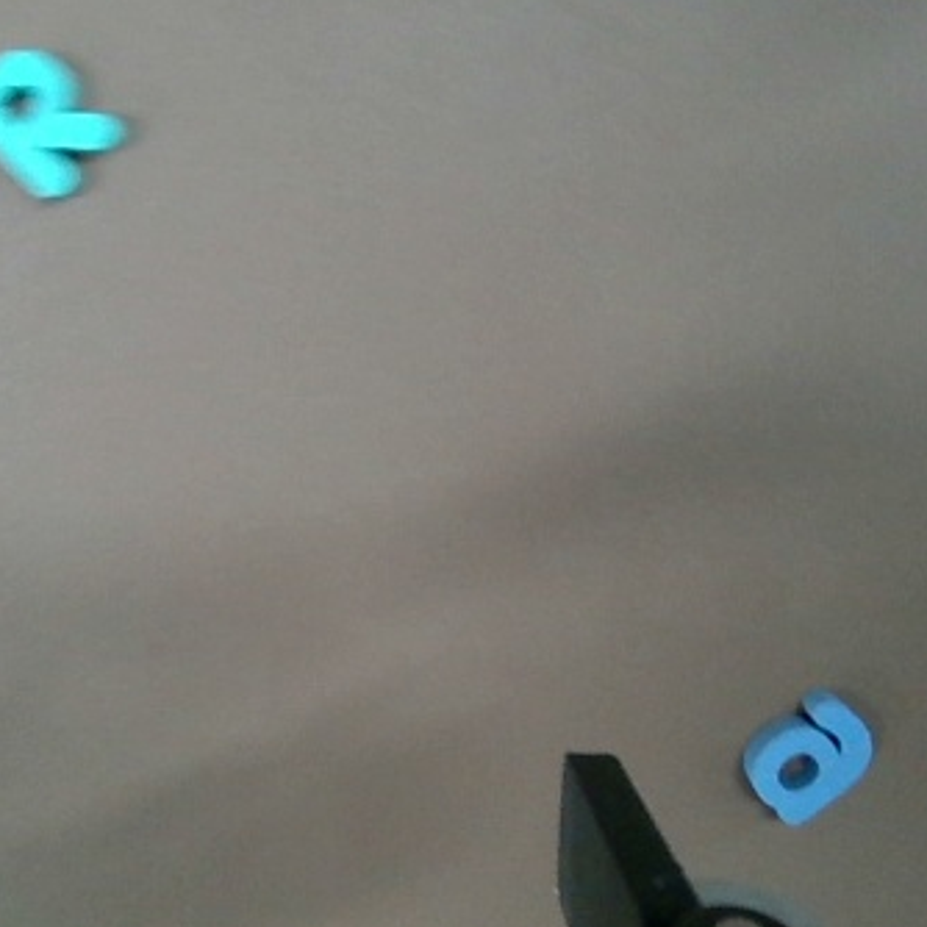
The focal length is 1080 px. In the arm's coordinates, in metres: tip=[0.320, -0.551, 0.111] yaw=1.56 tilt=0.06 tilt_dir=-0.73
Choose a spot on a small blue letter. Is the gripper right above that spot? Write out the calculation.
Small blue letter: pixel (803, 761)
Going straight down, the gripper lands at: (294, 570)
Gap right in the picture ~ 0.135 m
Gap up in the picture ~ -0.055 m
Picture right, in the arm's axes = (cos(yaw), sin(yaw)) = (cos(1.56), sin(1.56)) = (0.011, 1.000)
Picture up, in the arm's axes = (-sin(yaw), cos(yaw)) = (-1.000, 0.011)
Move = gap right * picture right + gap up * picture up = 0.135 * (0.011, 1.000) + (-0.055) * (-1.000, 0.011) = (0.056, 0.134) m
Target = tip + move = (0.320, -0.551) + (0.056, 0.134) = (0.376, -0.417) m
Length of the move = sqrt(0.056**2 + 0.134**2) = 0.145 m
Lined up (within 0.02 m)? 0.145 >= 0.02, so no
